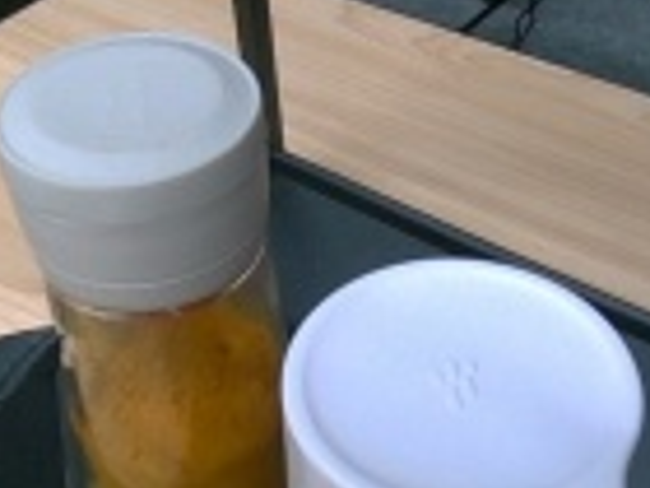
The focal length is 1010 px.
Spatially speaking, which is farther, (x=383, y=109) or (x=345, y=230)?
(x=383, y=109)

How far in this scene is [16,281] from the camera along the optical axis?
0.40m

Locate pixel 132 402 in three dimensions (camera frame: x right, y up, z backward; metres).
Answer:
(-0.046, -0.038, -0.243)

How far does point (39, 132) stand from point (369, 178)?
24.4 cm

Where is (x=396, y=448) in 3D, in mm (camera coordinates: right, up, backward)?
(11, -32, -155)

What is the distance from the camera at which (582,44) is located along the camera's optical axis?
167.0 centimetres

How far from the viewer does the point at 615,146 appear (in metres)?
0.45

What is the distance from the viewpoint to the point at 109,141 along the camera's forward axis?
0.662ft

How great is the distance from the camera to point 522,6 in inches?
69.28

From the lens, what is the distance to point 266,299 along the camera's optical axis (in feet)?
0.81

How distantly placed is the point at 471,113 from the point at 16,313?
0.721 feet

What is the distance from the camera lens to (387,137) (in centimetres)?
45.8

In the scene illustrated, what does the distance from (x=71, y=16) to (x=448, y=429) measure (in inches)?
17.61

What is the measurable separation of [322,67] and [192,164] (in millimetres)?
312

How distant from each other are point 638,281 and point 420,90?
15.3 cm

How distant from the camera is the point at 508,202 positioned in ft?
1.38

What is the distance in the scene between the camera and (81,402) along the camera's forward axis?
255 millimetres

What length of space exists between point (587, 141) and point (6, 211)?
0.829ft

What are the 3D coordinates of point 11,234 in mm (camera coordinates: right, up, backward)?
(-128, 3, -418)
